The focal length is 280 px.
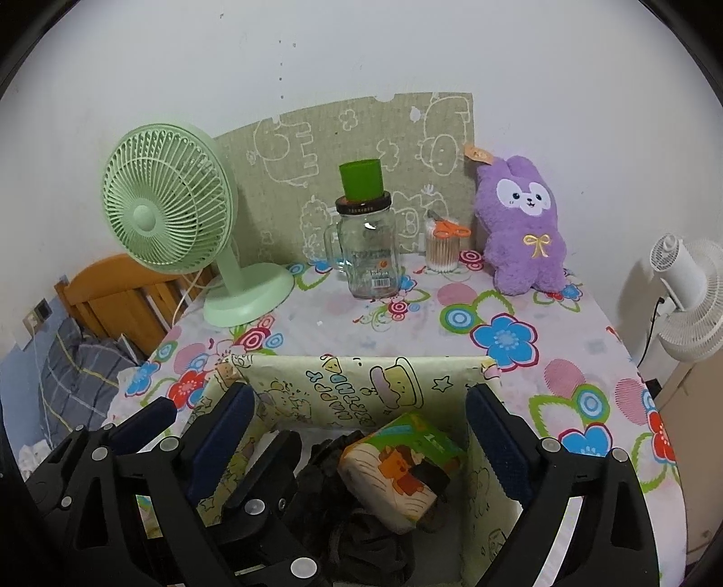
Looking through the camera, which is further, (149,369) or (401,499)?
(149,369)

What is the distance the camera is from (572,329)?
0.279 meters

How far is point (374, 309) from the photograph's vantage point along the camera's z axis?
378mm

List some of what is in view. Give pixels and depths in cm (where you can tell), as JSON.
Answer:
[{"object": "purple plush bunny", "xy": [519, 226], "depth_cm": 32.3}, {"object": "glass jar", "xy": [365, 253]}, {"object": "green fan", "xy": [163, 217], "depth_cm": 25.0}, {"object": "printed tissue pack", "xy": [397, 470], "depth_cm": 13.0}, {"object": "cotton swab tub", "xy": [442, 253], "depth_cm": 40.9}]

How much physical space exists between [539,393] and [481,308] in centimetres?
14.6

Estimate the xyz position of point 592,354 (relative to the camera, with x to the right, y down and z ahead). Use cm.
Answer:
(27.6, 5.4, 24.1)

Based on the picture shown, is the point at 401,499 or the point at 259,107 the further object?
the point at 259,107

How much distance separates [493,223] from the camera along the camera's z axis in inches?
13.87

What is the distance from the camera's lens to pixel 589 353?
243 millimetres

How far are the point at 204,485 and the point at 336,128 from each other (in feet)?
1.540

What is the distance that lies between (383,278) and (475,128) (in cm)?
29.4

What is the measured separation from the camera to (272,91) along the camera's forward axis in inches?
13.37

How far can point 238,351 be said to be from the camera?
35.0 centimetres

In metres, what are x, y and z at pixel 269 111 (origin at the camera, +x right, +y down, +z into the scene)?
(-0.151, -0.333, 0.363)

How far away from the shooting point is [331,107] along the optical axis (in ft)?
1.171

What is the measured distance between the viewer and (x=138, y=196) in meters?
0.228

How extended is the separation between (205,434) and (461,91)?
0.498m

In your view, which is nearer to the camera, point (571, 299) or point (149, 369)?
point (571, 299)
